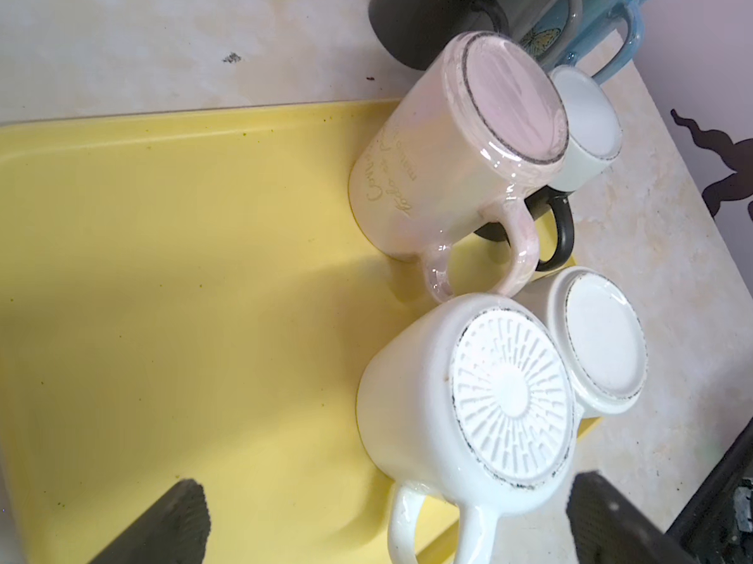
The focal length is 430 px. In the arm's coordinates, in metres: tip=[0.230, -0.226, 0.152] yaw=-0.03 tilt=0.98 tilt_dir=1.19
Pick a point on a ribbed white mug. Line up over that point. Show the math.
Ribbed white mug: pixel (501, 388)
Spot straight below the gripper: (251, 489)
Error right in the picture ≈ 0.089 m
Error up in the picture ≈ 0.039 m
Picture right, in the arm's axes = (cos(yaw), sin(yaw)) = (cos(-0.03), sin(-0.03)) = (1.000, -0.030)
Picture up, in the arm's axes = (-sin(yaw), cos(yaw)) = (0.030, 1.000)
Move = error right × picture right + error up × picture up = 0.089 × (1.000, -0.030) + 0.039 × (0.030, 1.000) = (0.090, 0.036) m
Target = tip + move = (0.230, -0.226) + (0.090, 0.036) = (0.320, -0.190) m
Distance to move = √(0.090² + 0.036²) = 0.097 m
Lined up already (within 0.02 m)? 0.097 ≥ 0.02, so no
